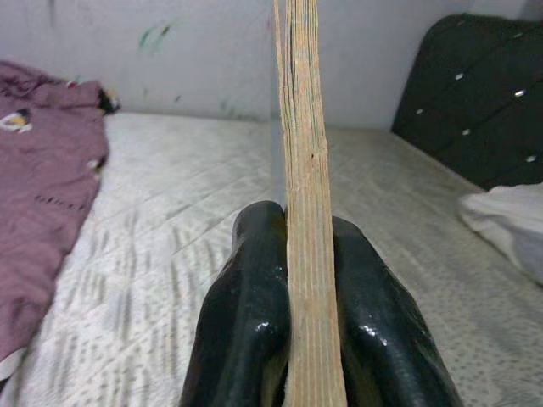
estimated 3D distance, the spot at (159, 248) to the spot at (524, 337): 72.9 cm
camera-nearest of the spot at (156, 201) and the spot at (159, 248): The spot at (159, 248)
the spot at (448, 209) vs the spot at (524, 337) nearer camera: The spot at (524, 337)
the spot at (399, 197) distance from the spot at (156, 201): 73.4 cm
distance from camera to the spot at (89, 322): 52.0 cm
